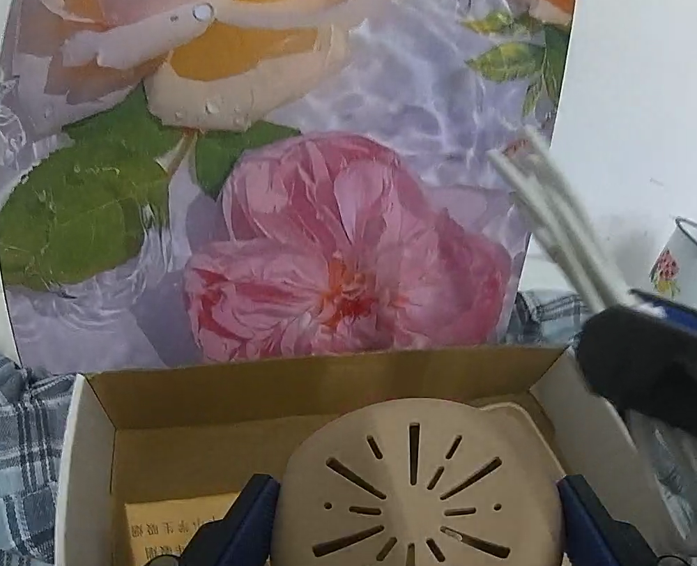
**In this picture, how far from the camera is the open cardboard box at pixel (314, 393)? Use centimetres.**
18.4 cm

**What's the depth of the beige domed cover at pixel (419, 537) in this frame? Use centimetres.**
8.5 cm

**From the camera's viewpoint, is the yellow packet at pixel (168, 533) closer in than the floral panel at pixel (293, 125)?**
yes

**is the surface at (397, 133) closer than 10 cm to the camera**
no

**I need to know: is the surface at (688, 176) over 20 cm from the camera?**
yes

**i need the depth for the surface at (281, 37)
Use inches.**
6.7 in

